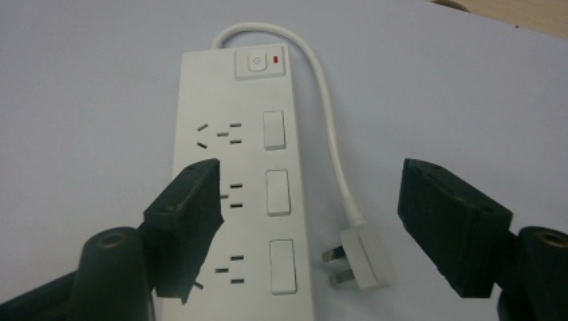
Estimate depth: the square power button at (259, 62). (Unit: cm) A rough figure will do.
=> 22 centimetres
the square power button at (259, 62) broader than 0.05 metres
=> no
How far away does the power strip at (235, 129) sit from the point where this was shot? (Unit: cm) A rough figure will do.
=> 20 centimetres
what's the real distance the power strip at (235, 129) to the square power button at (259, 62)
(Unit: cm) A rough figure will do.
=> 6 centimetres
